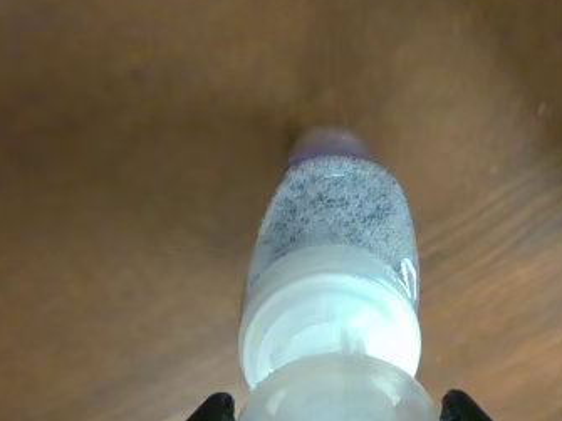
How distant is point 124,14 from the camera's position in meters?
0.258

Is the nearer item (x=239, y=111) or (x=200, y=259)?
(x=239, y=111)

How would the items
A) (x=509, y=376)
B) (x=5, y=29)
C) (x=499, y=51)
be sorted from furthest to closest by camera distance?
(x=509, y=376) > (x=5, y=29) > (x=499, y=51)

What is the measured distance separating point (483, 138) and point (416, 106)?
0.036 metres

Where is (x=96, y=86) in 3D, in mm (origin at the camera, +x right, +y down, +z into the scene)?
(-85, -58, 268)

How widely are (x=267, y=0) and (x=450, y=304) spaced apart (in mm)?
174

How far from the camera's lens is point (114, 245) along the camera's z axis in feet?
0.948

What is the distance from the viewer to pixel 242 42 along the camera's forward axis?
0.255 metres

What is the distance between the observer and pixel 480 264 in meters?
0.270

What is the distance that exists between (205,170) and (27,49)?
0.097 metres

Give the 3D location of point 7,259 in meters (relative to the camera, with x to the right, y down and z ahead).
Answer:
(-0.140, 0.025, 0.297)

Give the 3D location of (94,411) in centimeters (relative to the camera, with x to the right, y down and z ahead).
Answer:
(-10.4, 11.4, 31.7)

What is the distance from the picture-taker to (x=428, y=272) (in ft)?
0.900

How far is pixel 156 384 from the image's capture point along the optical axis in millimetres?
309

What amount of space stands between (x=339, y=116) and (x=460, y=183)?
68 mm

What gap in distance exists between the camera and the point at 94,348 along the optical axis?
0.306 meters

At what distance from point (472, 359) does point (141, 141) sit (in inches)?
8.09

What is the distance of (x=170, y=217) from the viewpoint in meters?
0.281

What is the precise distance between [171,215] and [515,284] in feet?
0.591

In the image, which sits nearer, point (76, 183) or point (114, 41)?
point (114, 41)

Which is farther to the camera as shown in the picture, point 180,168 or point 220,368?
point 220,368

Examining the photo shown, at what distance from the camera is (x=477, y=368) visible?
286 mm

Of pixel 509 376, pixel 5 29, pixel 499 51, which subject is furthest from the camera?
pixel 509 376
